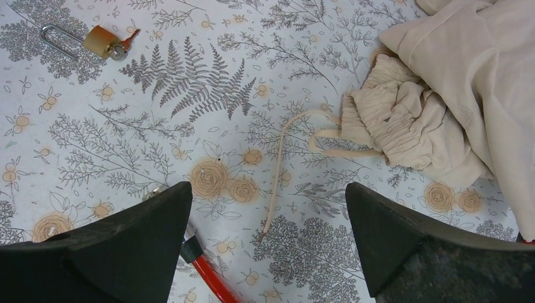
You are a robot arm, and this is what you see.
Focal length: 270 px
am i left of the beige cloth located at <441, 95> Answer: Yes.
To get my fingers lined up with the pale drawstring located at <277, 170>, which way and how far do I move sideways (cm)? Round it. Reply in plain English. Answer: 1 centimeter to the right.
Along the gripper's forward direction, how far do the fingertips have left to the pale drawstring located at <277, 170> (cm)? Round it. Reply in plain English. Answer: Around 10 centimeters forward.
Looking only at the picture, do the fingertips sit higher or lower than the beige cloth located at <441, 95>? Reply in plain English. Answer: The fingertips are lower in the picture.
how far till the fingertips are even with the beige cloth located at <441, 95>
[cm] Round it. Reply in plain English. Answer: The beige cloth located at <441, 95> is 14 centimeters ahead.
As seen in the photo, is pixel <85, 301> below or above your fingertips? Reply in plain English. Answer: Pixel <85, 301> appears below the fingertips in the photo.
